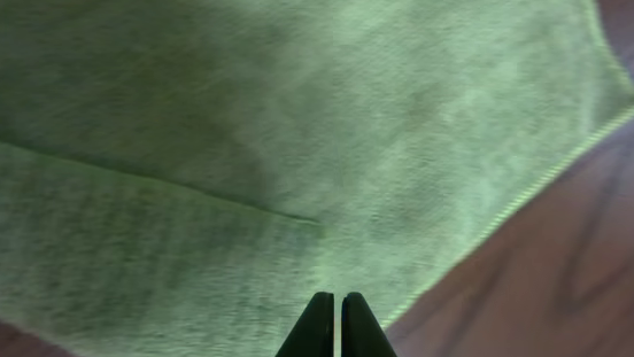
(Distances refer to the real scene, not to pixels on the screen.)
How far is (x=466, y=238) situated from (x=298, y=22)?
11.4 centimetres

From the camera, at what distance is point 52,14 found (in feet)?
0.37

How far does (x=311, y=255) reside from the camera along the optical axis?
0.456 feet

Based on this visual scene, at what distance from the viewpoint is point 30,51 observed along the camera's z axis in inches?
4.37

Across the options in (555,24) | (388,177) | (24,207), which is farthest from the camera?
(555,24)

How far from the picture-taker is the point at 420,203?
0.15m

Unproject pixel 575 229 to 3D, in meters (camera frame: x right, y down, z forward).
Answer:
(0.132, 0.026, 0.181)

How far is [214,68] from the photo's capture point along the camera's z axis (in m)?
0.13

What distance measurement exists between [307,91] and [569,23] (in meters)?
0.14

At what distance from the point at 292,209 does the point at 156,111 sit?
5.6cm

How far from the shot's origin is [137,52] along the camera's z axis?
0.393 ft

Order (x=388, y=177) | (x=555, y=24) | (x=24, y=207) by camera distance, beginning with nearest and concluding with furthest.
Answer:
(x=24, y=207), (x=388, y=177), (x=555, y=24)

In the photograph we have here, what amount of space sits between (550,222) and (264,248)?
140 millimetres

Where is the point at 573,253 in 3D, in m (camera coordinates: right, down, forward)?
(0.130, 0.038, 0.181)

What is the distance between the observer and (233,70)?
131 mm

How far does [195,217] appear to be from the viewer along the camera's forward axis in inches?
4.83

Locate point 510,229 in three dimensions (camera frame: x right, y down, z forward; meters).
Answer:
(0.090, 0.024, 0.169)

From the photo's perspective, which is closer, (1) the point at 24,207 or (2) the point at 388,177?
(1) the point at 24,207

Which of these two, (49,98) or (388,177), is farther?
(388,177)

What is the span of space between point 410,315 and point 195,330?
0.282 ft

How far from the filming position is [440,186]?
6.19 inches

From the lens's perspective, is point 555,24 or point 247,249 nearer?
point 247,249

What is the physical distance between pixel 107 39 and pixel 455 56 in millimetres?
130
